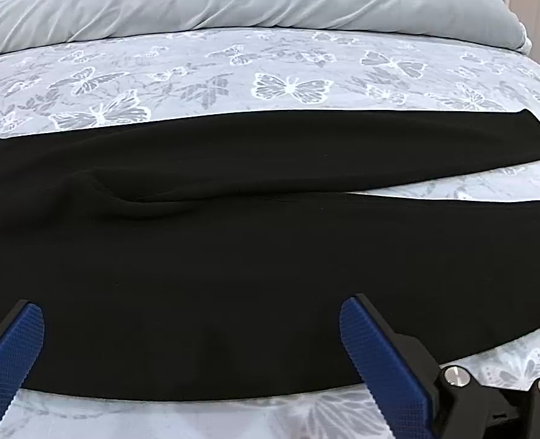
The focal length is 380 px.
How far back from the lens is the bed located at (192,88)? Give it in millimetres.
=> 562
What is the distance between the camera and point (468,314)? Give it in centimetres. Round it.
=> 26
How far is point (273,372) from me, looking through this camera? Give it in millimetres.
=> 232
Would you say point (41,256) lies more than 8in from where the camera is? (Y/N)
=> Y
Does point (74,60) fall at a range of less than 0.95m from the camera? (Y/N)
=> Y
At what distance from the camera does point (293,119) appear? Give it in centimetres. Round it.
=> 45
